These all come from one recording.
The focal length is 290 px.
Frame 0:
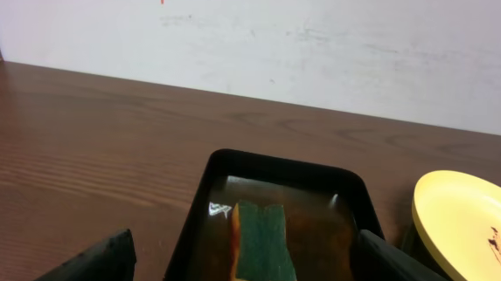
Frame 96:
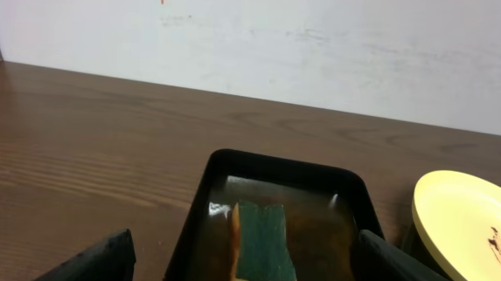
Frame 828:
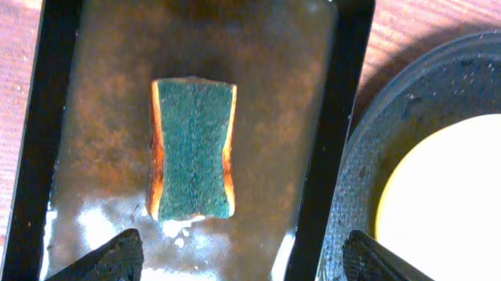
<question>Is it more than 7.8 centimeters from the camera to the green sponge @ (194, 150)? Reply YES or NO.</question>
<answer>YES</answer>
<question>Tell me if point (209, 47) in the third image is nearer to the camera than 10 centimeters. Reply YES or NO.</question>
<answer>NO</answer>
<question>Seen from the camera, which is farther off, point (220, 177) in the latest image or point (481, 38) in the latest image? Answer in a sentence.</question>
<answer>Comparing how far point (220, 177) in the latest image and point (481, 38) in the latest image are from the camera, the farther is point (481, 38) in the latest image.</answer>
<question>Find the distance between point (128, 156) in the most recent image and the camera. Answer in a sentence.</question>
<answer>Judging by eye, point (128, 156) in the most recent image is 19.0 centimeters from the camera.</answer>
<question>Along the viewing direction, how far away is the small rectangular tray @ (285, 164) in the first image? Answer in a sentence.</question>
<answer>The small rectangular tray @ (285, 164) in the first image sits 35.5 centimeters from the camera.</answer>
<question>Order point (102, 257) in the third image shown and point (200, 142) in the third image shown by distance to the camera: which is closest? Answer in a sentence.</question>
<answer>When point (102, 257) in the third image shown and point (200, 142) in the third image shown are compared by distance to the camera, the closer is point (102, 257) in the third image shown.</answer>
